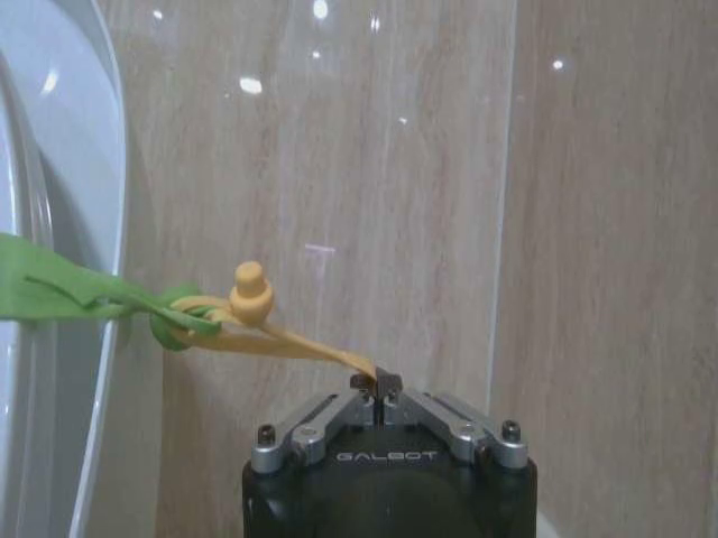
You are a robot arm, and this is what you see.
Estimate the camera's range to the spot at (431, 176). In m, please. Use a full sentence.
In camera coordinates, the spot at (431, 176) has a depth of 0.554 m.

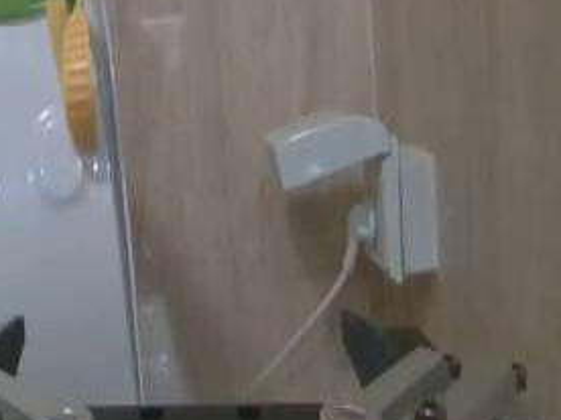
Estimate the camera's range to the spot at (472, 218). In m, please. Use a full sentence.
In camera coordinates, the spot at (472, 218) has a depth of 0.603 m.

